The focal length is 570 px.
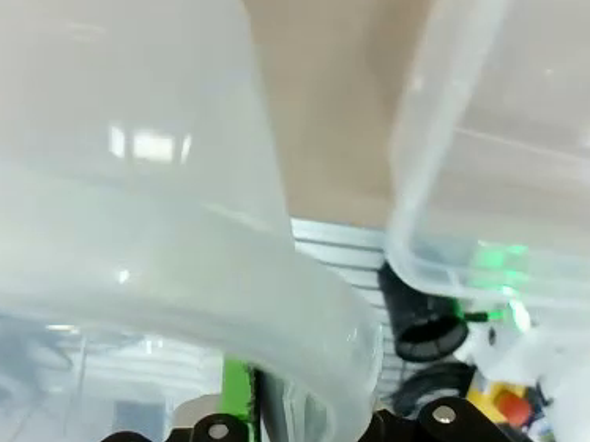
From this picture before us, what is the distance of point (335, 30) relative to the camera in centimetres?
30.2

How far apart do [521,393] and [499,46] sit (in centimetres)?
50.3

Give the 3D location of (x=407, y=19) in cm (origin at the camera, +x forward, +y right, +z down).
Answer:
(30.1, 6.4, -11.1)

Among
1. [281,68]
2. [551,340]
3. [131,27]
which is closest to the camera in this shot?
[131,27]

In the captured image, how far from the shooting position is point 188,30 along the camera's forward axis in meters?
0.28

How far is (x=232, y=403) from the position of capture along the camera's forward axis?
12.1 centimetres

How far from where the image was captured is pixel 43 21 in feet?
0.86

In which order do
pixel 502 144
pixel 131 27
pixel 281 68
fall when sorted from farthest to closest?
pixel 502 144 > pixel 281 68 > pixel 131 27

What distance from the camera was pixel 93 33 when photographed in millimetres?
268

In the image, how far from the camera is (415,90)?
0.33m

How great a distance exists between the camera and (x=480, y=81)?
329mm

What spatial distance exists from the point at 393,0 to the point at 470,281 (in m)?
0.16

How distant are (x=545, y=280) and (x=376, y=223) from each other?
127 millimetres

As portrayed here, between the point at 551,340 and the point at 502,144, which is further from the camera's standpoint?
the point at 551,340

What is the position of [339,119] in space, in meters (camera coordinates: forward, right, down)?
(0.341, 0.027, -0.061)

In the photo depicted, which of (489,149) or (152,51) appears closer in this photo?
(152,51)

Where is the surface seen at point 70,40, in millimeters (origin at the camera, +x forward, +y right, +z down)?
(266, -113, -93)

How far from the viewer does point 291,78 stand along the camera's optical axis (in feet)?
1.05

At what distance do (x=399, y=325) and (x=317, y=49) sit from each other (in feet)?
1.24

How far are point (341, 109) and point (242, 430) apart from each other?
253 mm

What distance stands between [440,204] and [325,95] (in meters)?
0.12

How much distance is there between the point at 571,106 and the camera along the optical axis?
345 millimetres

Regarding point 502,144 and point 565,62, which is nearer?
point 565,62
